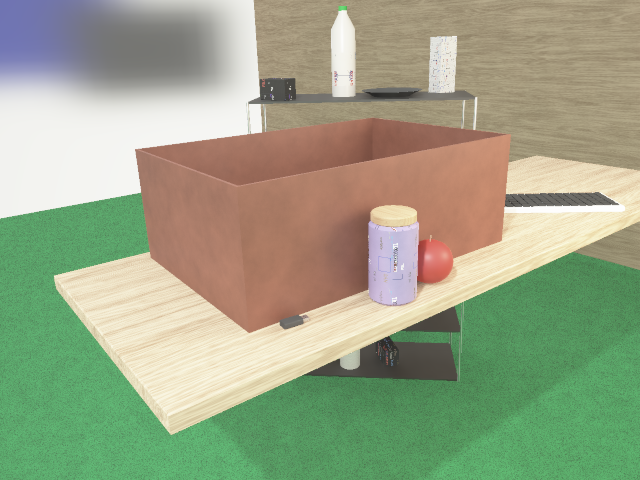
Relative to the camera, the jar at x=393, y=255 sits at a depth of 0.83 meters.
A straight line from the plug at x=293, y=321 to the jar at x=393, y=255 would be 0.18 meters long.
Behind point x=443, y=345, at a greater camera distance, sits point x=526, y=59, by 0.99 meters.
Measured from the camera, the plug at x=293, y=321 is 0.81 meters away.
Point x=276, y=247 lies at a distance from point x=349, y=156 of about 0.61 meters.
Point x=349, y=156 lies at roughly 1.34 meters from the camera.
